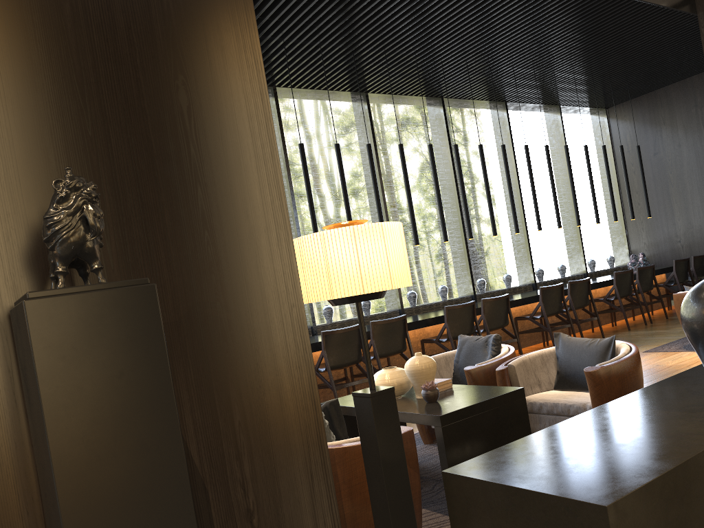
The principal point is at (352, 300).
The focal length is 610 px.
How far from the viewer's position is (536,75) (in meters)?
9.29

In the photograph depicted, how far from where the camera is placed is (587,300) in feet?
26.5

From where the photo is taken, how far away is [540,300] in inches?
296

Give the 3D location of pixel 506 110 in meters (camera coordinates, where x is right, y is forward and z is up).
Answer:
(2.65, 10.43, 3.25)

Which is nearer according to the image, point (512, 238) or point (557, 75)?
point (557, 75)

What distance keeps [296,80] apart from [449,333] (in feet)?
12.5

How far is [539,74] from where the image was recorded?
9249 millimetres

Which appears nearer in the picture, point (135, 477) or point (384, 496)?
point (135, 477)

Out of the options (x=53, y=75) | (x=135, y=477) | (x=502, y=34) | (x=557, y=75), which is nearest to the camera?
(x=135, y=477)

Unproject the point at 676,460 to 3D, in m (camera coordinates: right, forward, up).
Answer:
(0.89, 1.67, -0.44)

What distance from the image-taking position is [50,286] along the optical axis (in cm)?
137

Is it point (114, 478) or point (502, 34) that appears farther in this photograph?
point (502, 34)

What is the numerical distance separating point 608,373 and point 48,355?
2696 millimetres

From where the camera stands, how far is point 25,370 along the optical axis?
47.3 inches

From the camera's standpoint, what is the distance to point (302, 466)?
1691 mm

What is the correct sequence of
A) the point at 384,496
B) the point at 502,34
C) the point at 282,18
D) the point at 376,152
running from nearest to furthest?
the point at 384,496 → the point at 282,18 → the point at 502,34 → the point at 376,152

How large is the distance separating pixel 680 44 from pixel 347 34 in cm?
536

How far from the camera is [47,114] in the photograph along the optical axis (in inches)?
55.2

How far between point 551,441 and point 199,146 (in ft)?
4.74

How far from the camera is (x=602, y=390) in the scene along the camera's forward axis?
3.04 m

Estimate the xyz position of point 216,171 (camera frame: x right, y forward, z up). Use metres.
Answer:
(-0.36, 1.62, 0.34)

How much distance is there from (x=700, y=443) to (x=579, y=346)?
1801mm

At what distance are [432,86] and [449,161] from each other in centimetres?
122
